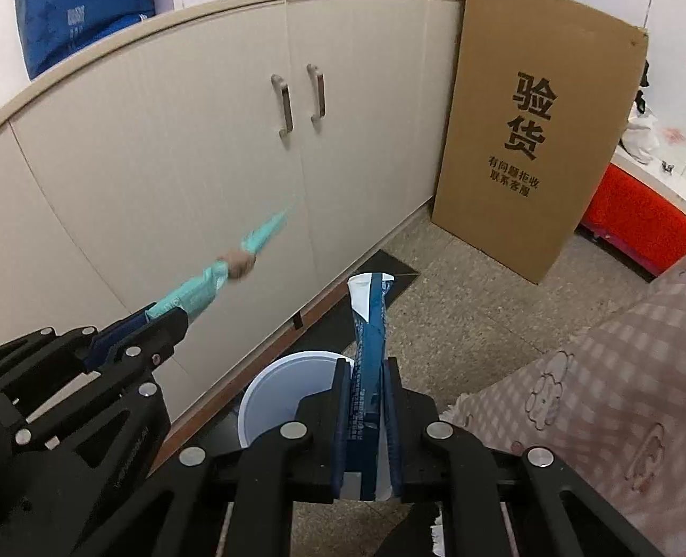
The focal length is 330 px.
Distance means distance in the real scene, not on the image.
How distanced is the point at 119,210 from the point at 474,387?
79.8 centimetres

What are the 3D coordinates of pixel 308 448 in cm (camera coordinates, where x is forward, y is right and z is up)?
(7.4, -0.9, -4.2)

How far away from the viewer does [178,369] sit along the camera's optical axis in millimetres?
565

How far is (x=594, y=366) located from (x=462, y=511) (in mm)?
227

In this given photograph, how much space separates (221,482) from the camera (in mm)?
63

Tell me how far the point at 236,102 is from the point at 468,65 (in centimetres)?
59.2

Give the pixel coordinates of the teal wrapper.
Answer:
(205, 283)

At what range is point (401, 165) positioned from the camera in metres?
0.80

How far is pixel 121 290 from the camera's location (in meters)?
0.39

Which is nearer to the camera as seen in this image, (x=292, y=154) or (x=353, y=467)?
(x=353, y=467)

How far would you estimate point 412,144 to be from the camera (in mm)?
784

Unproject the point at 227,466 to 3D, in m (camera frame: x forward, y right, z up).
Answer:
(0.069, -0.030, -0.046)

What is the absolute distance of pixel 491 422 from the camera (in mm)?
349

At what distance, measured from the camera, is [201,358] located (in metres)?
0.61

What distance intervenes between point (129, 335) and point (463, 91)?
0.87m

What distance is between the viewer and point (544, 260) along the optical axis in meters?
0.84

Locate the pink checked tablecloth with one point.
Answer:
(657, 384)

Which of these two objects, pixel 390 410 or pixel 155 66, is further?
pixel 155 66

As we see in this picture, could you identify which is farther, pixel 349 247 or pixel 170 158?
pixel 349 247
